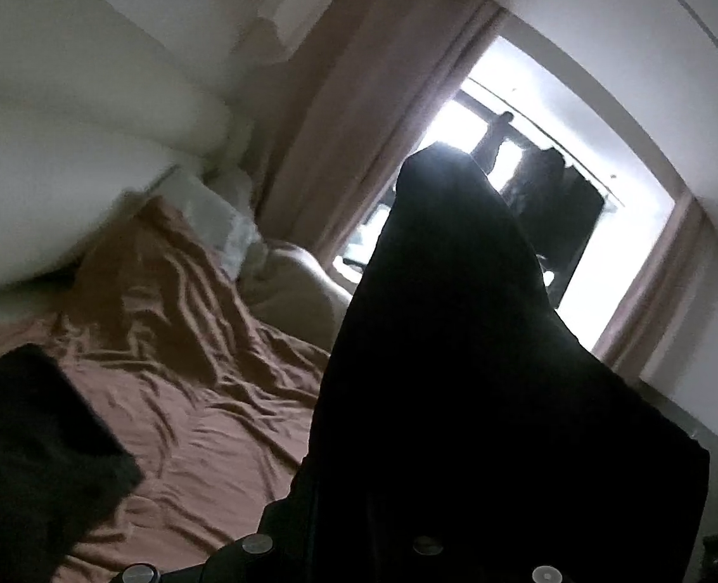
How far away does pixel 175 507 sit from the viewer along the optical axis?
0.42 meters

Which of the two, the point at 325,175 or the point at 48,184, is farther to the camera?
the point at 325,175

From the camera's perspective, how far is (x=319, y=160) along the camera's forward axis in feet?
5.41

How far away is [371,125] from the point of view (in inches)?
63.49

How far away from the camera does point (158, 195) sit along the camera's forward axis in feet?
3.18

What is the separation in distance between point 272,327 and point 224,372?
0.951 feet

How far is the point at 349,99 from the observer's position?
62.70 inches

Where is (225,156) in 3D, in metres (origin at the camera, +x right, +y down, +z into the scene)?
(-0.551, -0.594, 1.532)

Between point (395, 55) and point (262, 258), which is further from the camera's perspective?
point (395, 55)

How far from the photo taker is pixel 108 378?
0.58 m

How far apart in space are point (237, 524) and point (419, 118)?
1666mm

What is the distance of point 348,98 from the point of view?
159.2cm

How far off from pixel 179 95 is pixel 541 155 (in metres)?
2.04

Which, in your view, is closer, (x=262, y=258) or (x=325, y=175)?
(x=262, y=258)

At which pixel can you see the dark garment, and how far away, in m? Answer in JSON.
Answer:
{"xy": [464, 372], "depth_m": 0.116}

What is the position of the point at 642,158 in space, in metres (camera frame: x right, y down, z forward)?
(1.641, -0.875, 1.758)

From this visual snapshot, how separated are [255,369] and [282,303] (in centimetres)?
34.7

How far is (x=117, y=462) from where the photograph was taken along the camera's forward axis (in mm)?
379
